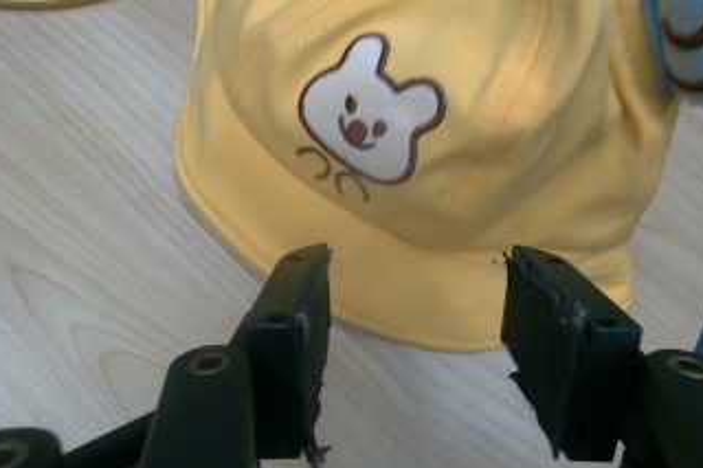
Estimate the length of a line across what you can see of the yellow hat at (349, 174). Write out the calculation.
Real size ~ 17.9 cm
Edge pixels: (179, 174), (660, 174)
Size in pixels = 660 - 179 = 481 px
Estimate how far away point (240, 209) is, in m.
0.19
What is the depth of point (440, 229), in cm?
16.8
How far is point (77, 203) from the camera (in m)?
0.19
